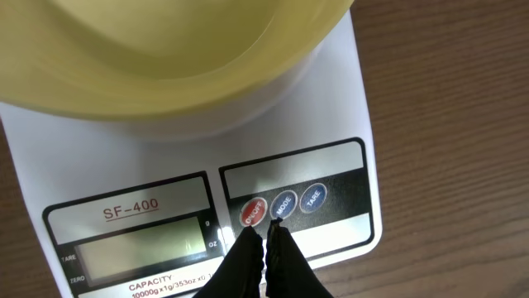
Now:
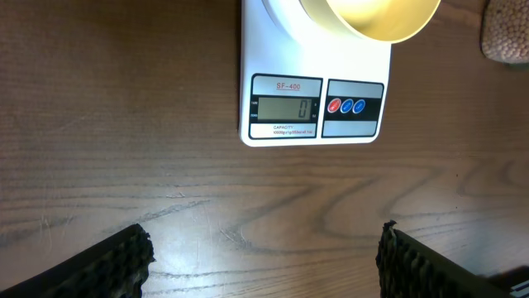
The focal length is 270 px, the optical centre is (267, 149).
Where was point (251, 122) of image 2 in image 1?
[77, 292]
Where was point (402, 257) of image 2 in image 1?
on the gripper
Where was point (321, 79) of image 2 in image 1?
[201, 175]
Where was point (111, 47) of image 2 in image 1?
out of view
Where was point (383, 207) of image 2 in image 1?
out of view
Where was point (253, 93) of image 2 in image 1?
[58, 242]
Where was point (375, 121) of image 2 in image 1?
[365, 213]
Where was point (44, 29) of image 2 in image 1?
out of view
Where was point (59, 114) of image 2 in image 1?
out of view
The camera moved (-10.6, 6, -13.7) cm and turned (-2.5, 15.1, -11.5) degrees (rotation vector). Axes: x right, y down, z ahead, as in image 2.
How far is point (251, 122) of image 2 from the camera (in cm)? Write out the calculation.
In image 1: (77, 292)
Lens distortion: small
Corrected for the turn = (77, 292) rotated by (2.5, -15.1, 11.5) degrees = (-85, 257)
Shift in x = -85 − 251 = -336 px
Pixels from centre = -85 − 267 = -352 px
Depth = (focal length × move right − pixels from centre × move ahead) / shift = (270 × (-10.6) − (-352) × (-13.7)) / (-336) = (-2862 − 4822.4) / (-336) = -7684.4 / (-336) = 22.9 cm
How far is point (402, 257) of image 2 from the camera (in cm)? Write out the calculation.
In image 1: it moves with the camera, so can't triangulate
Depth ≈ 8.8 cm
